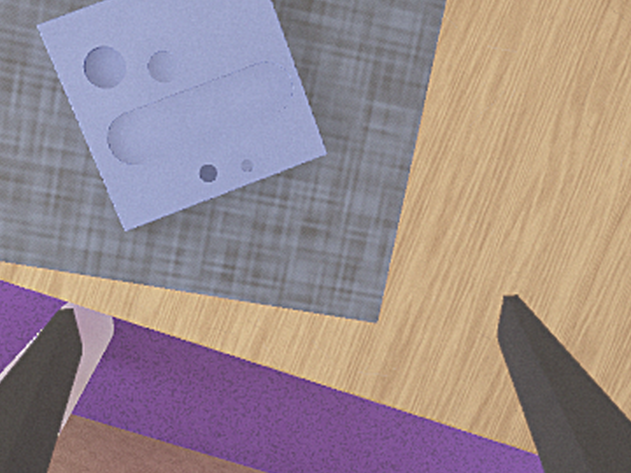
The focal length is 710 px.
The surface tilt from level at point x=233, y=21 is 0°.
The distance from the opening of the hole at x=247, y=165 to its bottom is 0.3 centimeters.
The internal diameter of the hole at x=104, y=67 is 2.6 centimeters.
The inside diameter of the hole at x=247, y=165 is 0.8 centimeters.
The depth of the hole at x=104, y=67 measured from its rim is 0.5 centimeters.
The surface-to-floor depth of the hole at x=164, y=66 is 0.3 centimeters.
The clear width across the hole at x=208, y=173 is 1.2 centimeters.
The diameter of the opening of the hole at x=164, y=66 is 2.0 centimeters.
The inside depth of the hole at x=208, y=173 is 0.8 centimeters.
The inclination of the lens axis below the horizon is 79°.
